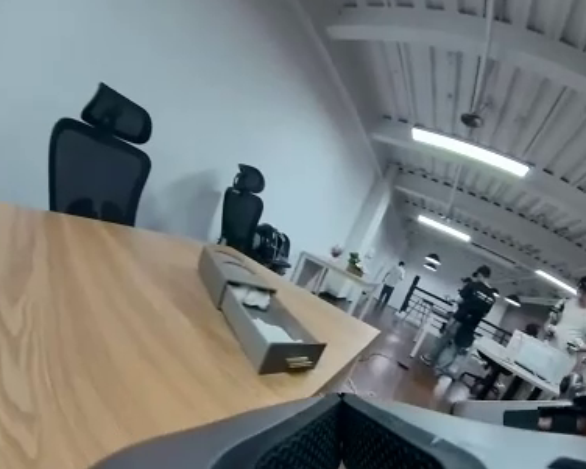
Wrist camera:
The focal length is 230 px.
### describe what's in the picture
it's a tilted view of an office with an open grey box on a wooden table, black chairs by the wall, and a few people in the background.

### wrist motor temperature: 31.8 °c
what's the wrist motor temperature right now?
the wrist motor is at 31.8 °c.

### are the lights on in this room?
yes, they're on

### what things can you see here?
wooden table, open grey box, black office chairs, people, ceiling lights

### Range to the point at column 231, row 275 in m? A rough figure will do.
It's about 0.5 m away.

